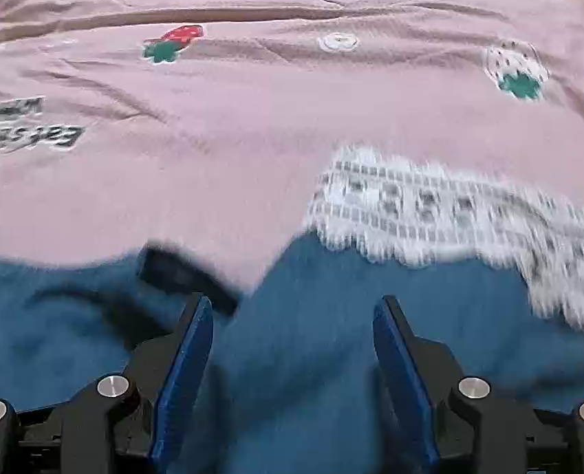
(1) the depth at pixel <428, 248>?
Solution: 19.2 cm.
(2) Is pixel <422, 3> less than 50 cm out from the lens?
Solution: Yes.
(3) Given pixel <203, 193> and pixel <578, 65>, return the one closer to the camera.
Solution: Pixel <203, 193>.
